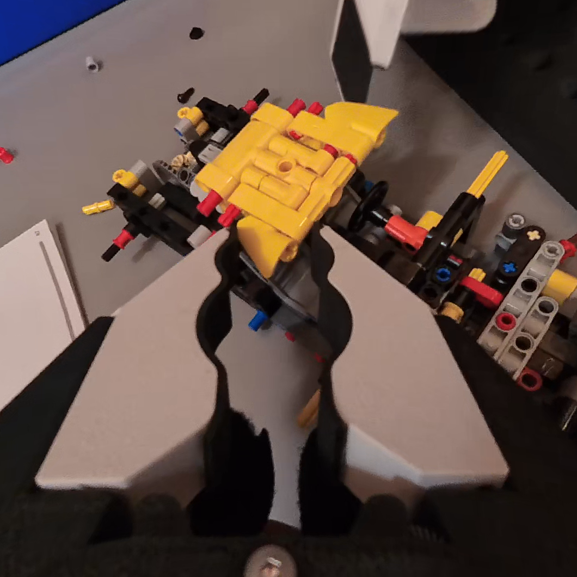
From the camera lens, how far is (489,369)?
3.27 inches

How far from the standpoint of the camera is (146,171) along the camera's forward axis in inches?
8.28

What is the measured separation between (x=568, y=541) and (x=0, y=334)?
24.6cm

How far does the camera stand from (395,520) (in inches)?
2.36

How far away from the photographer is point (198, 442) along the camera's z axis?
7.0cm

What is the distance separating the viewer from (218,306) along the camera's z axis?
10.1 centimetres

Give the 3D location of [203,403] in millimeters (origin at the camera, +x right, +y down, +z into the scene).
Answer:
(-15, 19, 75)

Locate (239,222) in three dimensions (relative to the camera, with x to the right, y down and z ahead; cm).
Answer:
(-1.6, -2.2, 14.2)

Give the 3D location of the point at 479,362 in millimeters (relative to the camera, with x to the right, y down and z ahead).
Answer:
(36, 14, 84)

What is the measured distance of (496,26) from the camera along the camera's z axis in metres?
0.21

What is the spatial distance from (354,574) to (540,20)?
0.792 feet

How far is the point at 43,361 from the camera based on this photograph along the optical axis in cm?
21.1

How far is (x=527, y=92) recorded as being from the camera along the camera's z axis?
0.629 ft

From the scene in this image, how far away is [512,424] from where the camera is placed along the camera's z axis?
2.88 inches
